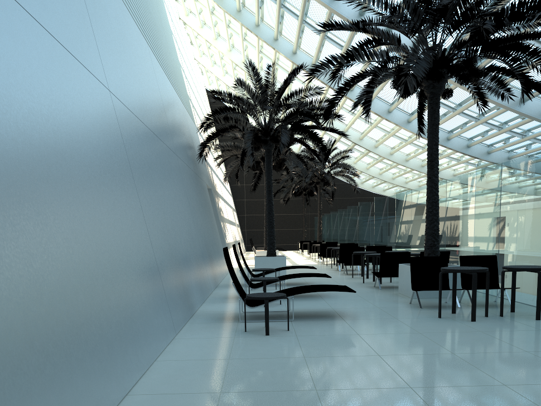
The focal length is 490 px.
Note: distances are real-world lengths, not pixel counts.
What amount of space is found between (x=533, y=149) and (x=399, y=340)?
56.9 ft

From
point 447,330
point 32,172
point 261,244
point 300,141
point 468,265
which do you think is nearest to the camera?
point 32,172

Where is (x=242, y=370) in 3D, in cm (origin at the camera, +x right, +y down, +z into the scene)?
(-28, 164, 461)

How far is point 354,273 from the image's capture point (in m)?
16.1

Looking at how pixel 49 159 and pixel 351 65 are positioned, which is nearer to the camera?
pixel 49 159

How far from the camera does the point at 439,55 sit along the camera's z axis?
10454 mm

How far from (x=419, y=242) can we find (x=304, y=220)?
2298 centimetres

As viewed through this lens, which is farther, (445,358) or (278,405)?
(445,358)

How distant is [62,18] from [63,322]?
11.5ft

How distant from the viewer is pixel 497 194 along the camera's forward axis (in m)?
9.79

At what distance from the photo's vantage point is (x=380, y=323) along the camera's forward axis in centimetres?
703

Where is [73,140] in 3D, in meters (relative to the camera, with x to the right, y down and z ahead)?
(-1.78, -0.55, 4.57)

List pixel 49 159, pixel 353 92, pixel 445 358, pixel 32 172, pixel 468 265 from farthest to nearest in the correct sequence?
1. pixel 353 92
2. pixel 468 265
3. pixel 445 358
4. pixel 49 159
5. pixel 32 172

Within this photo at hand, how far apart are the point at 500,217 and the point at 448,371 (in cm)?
614

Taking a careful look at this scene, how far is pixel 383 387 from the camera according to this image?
13.1ft

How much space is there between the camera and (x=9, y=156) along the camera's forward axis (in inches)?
126

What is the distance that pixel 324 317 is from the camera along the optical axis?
760 centimetres

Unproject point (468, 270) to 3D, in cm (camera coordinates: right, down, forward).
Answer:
(291, 98, 710)

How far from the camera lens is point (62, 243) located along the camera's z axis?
359 centimetres

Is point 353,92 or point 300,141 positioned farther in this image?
point 353,92

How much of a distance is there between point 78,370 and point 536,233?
312 inches

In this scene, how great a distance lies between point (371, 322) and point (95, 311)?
14.7 feet

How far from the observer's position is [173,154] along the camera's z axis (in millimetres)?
11091
